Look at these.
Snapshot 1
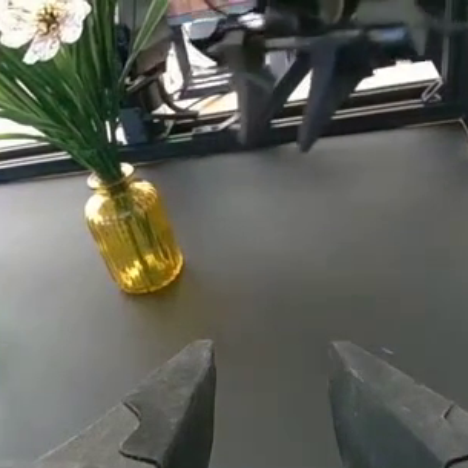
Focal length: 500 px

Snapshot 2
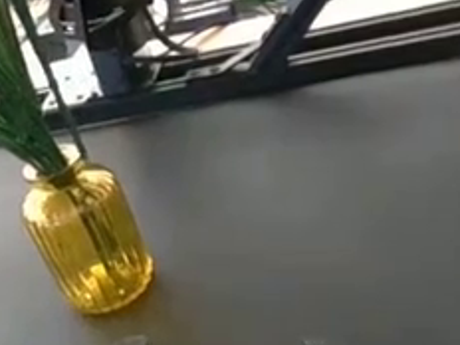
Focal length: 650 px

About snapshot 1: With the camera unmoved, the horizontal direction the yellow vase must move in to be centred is right.
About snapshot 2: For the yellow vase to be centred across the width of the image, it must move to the right.
